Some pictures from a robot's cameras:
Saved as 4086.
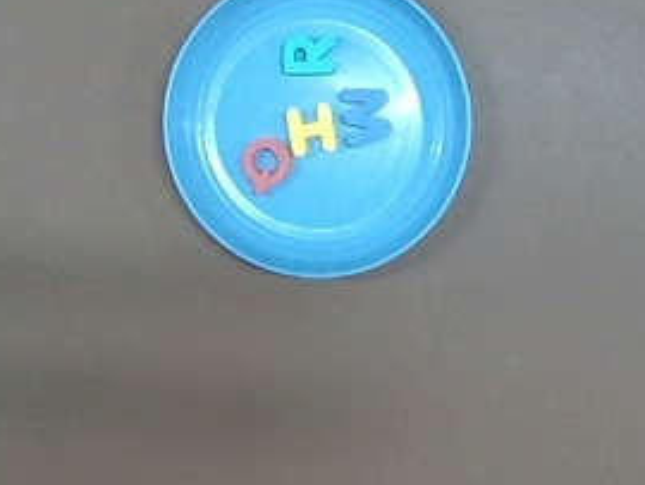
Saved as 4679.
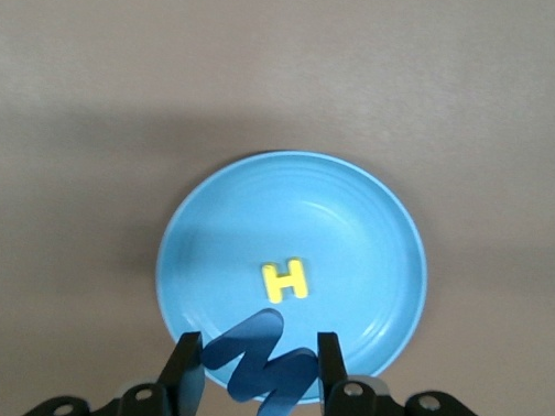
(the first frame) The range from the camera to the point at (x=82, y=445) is 658 millimeters.
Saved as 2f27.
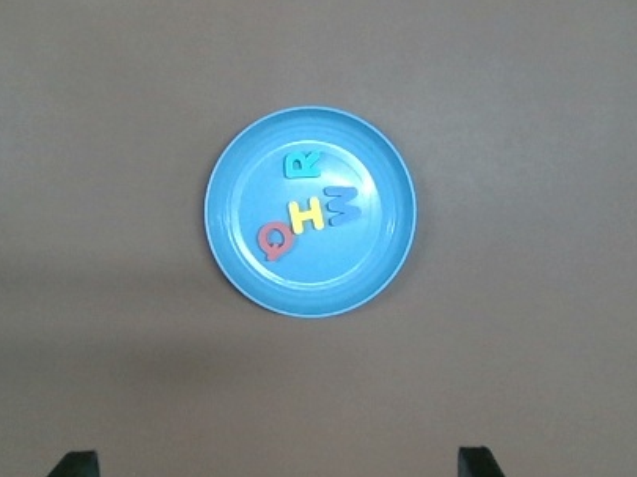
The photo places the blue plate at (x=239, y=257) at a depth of 583 millimeters.
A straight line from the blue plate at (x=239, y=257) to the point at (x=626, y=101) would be 412 millimeters long.
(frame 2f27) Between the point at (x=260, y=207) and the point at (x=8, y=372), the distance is 295 millimeters.
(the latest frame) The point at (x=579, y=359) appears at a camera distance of 614 millimeters.
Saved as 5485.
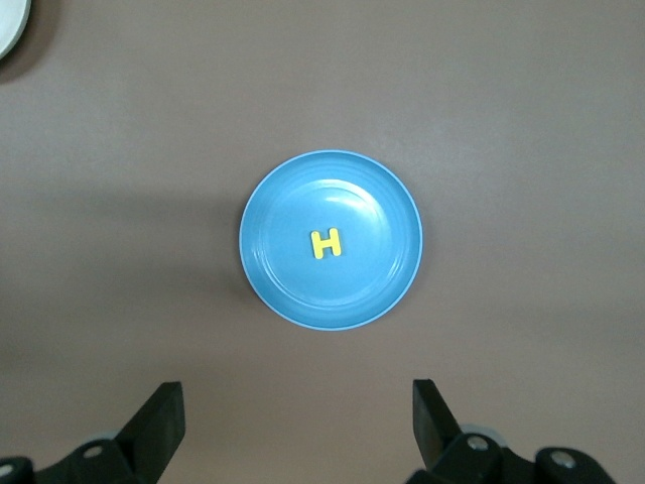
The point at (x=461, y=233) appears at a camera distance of 444 millimeters.
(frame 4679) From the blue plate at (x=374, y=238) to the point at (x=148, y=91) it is 202 millimeters.
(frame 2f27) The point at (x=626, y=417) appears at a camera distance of 619 millimeters.
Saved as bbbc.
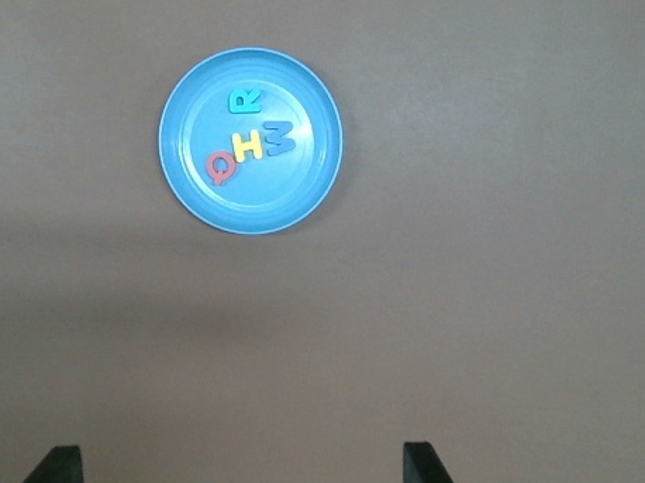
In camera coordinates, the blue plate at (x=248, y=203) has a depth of 610 millimeters.
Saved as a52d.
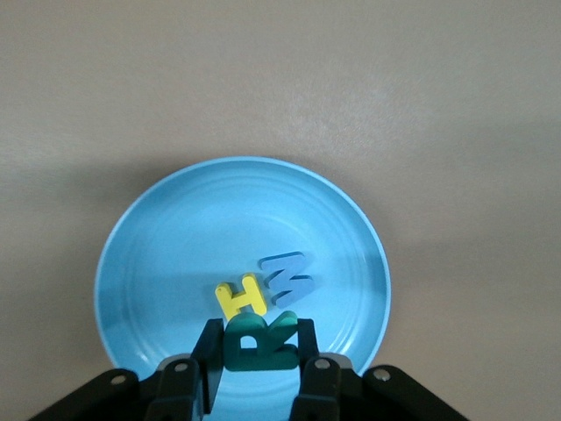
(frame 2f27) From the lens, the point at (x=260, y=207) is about 585 millimeters away.
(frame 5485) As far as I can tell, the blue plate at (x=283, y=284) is 446 millimeters from the camera.
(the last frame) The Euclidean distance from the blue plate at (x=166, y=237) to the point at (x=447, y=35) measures 239 millimeters.
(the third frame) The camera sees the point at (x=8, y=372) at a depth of 594 millimeters.
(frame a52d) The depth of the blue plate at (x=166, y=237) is 234 millimeters.
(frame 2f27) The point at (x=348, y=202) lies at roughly 589 millimeters from the camera.
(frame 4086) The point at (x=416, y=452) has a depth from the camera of 640 millimeters.
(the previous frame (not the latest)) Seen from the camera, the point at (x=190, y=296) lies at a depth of 631 millimeters.
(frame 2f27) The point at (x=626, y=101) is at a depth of 600 millimeters.
